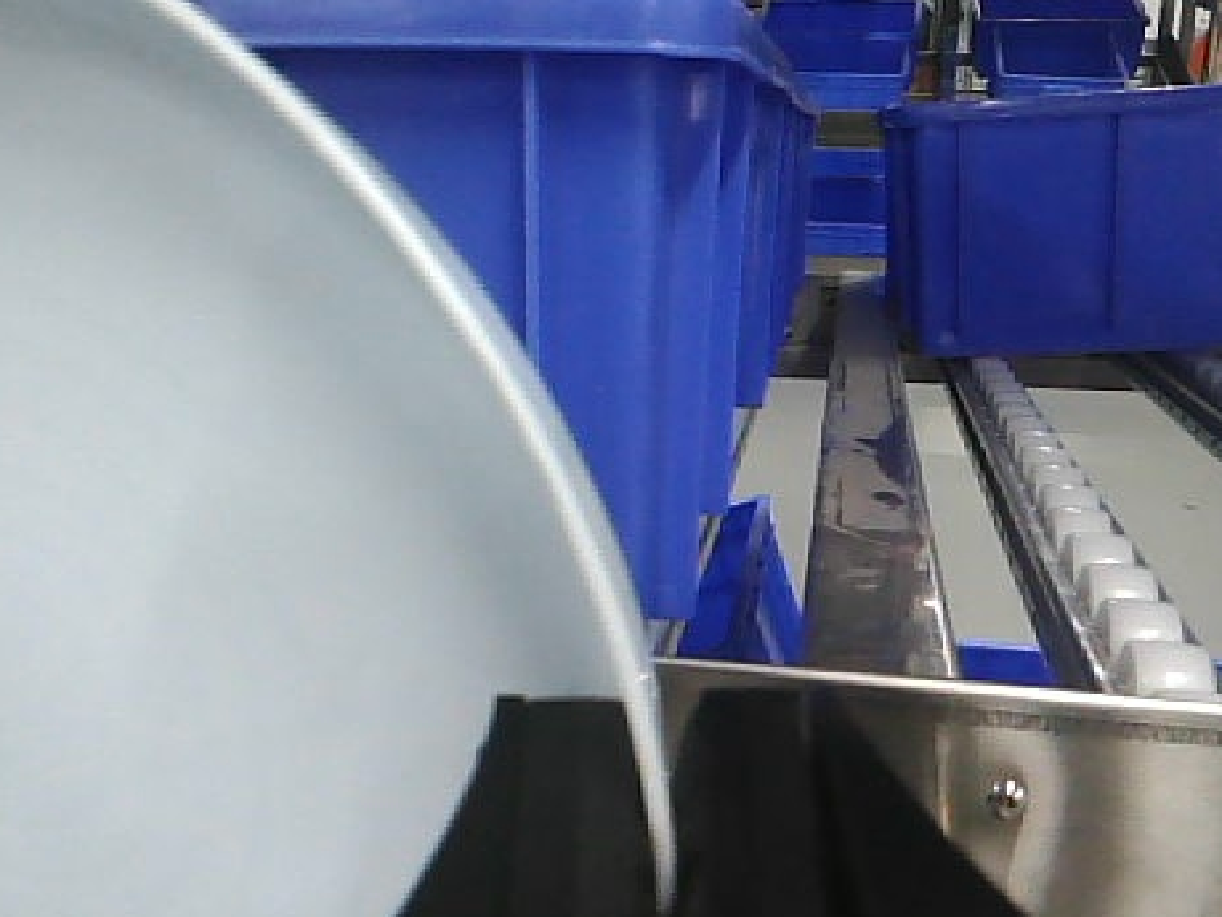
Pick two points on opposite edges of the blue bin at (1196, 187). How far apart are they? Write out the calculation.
Physical size ≈ 16.5 cm
Opposite edges: (1193, 88), (1201, 346)
Apparent size = √((1201 − 1193)² + (346 − 88)²) = 258 px
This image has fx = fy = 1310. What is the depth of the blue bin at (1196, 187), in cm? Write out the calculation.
Depth = focal length × physical size / apparent size = 1310 × 16.5 / 258 = 83.8 cm
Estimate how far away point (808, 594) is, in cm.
36.5
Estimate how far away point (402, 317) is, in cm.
12.6
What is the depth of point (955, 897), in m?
0.08
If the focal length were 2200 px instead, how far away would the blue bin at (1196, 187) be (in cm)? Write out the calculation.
Depth = focal length × physical size / apparent size = 2200 × 16.5 / 258 = 140.7 cm
